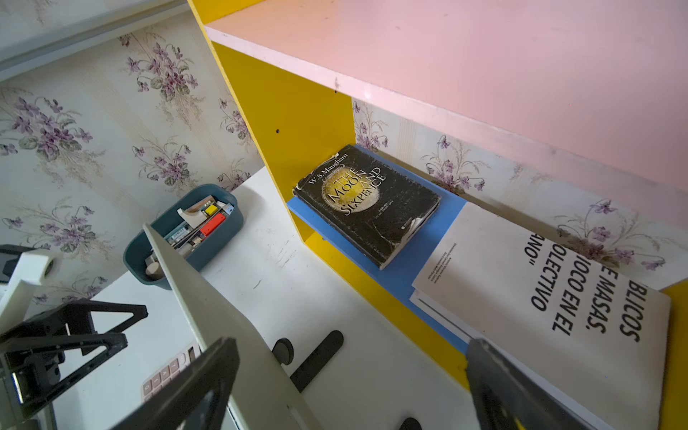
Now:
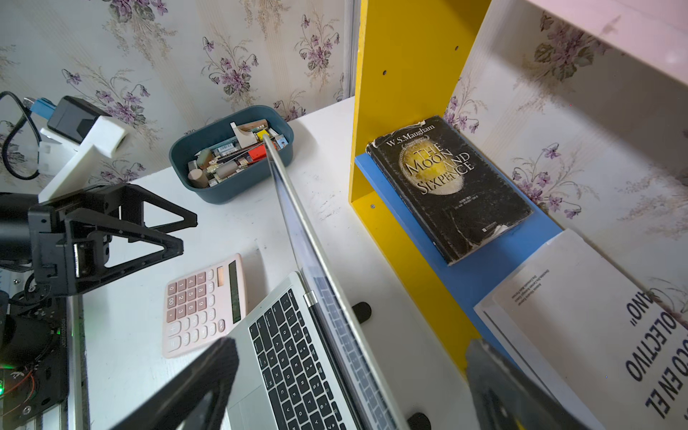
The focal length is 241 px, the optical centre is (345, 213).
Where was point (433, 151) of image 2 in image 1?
[349, 175]
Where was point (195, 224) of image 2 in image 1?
[145, 314]
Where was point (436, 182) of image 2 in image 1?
[356, 201]
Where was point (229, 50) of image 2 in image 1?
[160, 149]
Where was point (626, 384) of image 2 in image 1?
[535, 317]
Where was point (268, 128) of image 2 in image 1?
[215, 202]
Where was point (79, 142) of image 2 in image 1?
[6, 282]
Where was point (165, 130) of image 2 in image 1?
[117, 238]
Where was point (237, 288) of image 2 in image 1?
hidden
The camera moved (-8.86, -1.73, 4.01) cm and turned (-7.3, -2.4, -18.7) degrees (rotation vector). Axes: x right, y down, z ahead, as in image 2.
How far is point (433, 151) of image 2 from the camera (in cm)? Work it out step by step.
Match in image 1: (349, 175)
Lens distortion: small
With the camera's turn undone = (349, 175) rotated by (7.3, 2.4, 18.7) degrees = (377, 148)
Parallax in x = 377 − 433 = -56 px
Pixels from centre = 377 − 345 = 32 px
Depth = (focal length × move right − pixels from centre × move ahead) ÷ parallax = (241 × (-8.86) − 32 × 4.01) ÷ (-56) = (-2135.26 − 128.32) ÷ (-56) = -2263.58 ÷ (-56) = 40.4 cm
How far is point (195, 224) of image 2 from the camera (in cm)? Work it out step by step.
Match in image 1: (145, 314)
Lens distortion: small, but non-square pixels can throw off triangulation
Depth ≈ 31.5 cm
